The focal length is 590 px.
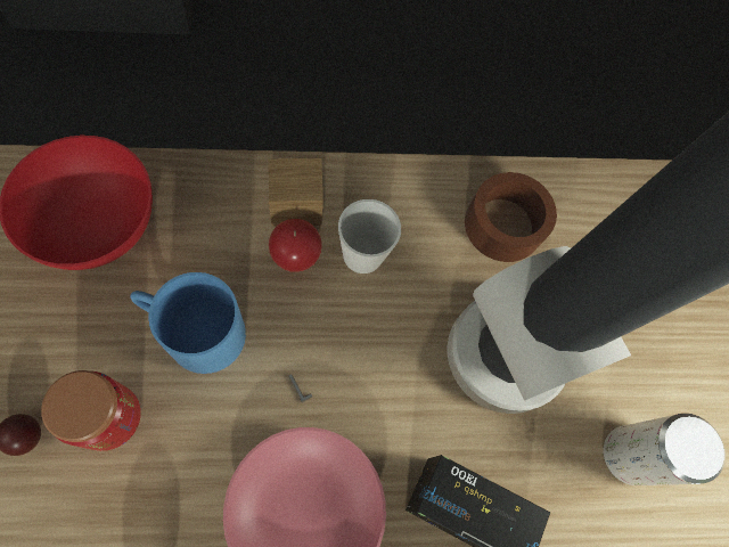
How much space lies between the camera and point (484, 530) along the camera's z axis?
1.906 feet

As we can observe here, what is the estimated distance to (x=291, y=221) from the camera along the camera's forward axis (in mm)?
695

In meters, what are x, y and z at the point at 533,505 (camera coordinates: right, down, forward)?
(0.168, 0.230, 0.594)

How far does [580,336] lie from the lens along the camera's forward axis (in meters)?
0.494

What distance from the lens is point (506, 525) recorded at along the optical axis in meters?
0.585

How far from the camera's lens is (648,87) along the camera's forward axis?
172.6 centimetres

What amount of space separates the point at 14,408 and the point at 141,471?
0.524ft

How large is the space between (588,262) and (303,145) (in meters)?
1.204

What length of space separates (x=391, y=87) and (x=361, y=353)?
3.684 feet

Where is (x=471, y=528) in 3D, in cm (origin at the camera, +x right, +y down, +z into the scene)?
(10.3, 24.8, 58.1)

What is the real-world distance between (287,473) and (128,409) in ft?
0.597

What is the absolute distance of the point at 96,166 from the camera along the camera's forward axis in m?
0.724

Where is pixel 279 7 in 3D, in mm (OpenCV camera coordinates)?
(-246, -767, 1703)

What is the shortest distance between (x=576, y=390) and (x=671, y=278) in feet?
1.206

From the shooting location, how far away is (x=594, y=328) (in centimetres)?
47.2

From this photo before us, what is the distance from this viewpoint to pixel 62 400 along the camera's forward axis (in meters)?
0.560

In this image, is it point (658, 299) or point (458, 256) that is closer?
point (658, 299)

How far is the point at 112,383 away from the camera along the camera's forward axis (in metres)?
0.587

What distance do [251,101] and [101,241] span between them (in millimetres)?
963
